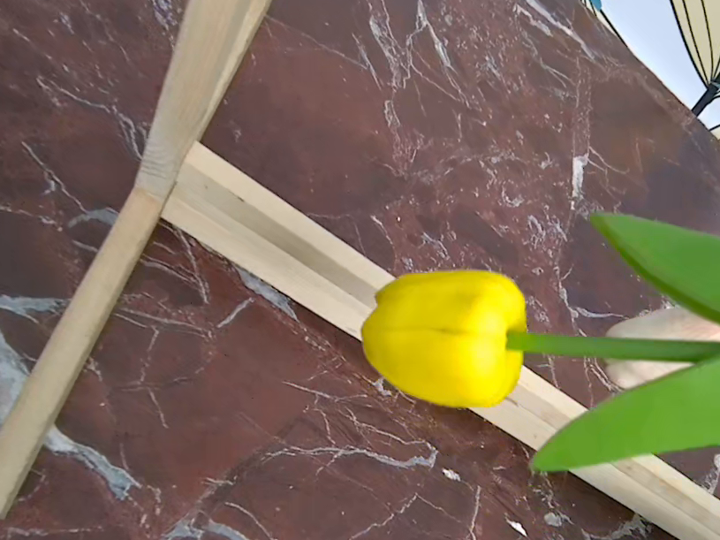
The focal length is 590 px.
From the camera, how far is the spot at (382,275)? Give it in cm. 26.5 cm, roughly.
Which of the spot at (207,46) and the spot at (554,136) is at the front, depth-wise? The spot at (207,46) is in front.
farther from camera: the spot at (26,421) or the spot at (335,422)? I'd go with the spot at (335,422).
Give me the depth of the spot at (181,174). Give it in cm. The camera is 24.1 cm from the spot at (181,174).
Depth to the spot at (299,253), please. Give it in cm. It's about 25.7 cm away.
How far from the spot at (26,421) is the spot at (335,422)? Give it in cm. Close to 13.2 cm.
